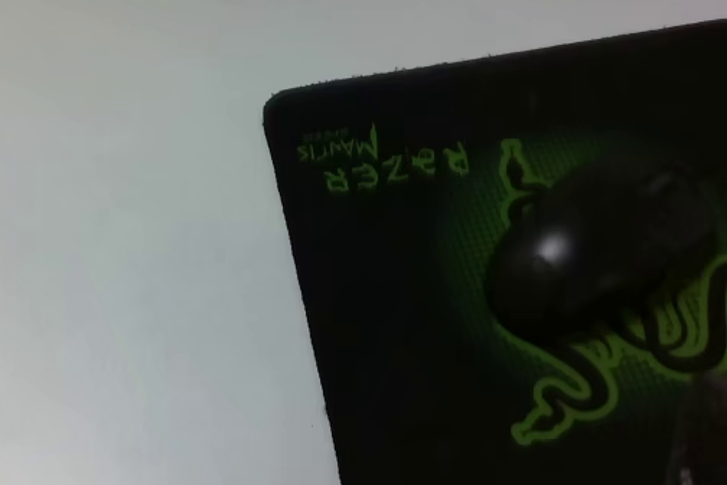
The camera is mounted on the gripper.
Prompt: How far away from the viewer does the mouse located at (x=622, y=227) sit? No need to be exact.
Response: 36 cm

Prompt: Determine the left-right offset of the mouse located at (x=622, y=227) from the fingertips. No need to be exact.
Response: Right 14 cm

